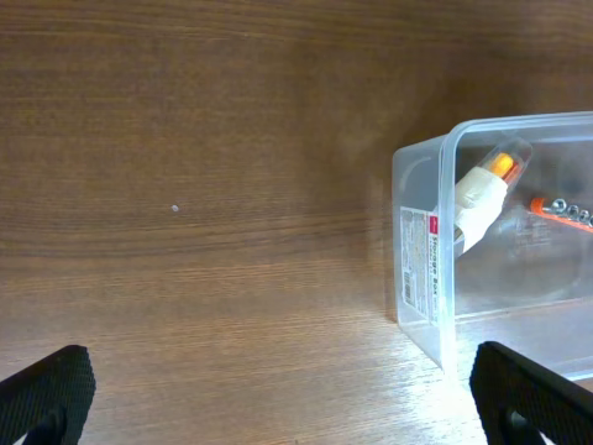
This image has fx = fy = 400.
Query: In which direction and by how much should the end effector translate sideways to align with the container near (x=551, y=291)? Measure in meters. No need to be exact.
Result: right: 0.26
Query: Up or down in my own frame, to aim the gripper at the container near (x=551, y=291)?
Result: down
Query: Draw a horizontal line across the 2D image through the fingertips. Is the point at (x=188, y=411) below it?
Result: yes
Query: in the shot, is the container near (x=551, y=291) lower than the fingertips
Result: no
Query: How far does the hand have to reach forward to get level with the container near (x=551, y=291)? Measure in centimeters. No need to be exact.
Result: 25
